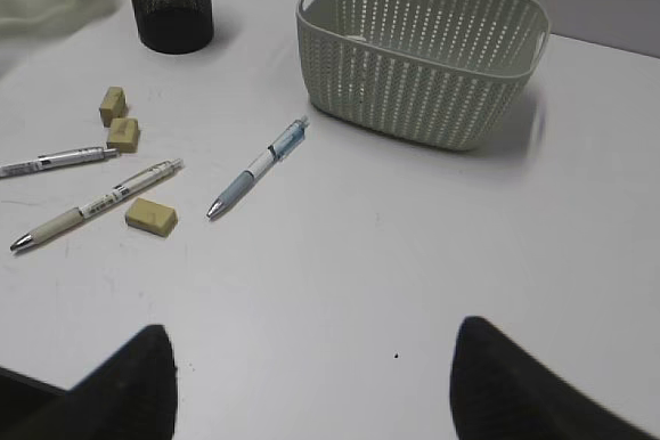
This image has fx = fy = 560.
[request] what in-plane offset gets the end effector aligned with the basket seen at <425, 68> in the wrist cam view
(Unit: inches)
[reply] The move is 3.6 in right and 0.7 in up.
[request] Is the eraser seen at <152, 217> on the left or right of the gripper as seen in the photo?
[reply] From what I can see, left.
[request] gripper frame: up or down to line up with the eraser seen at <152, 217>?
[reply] In the tool frame, the vertical direction toward the eraser seen at <152, 217> is down.
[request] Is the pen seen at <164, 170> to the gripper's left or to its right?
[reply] That's left.
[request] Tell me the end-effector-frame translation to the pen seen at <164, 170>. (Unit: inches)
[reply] The hand-frame displacement from the fingertips to the pen seen at <164, 170> is 4.7 in left, 2.4 in down and 13.8 in forward.
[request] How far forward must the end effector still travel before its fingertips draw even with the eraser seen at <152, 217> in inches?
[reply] Close to 11.7 in.
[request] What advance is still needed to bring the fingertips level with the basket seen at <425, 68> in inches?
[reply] It's 14.0 in.
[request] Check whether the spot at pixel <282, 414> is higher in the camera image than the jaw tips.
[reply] No.
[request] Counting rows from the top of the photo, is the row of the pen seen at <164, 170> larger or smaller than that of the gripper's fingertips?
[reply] The row number is smaller for the pen seen at <164, 170>.
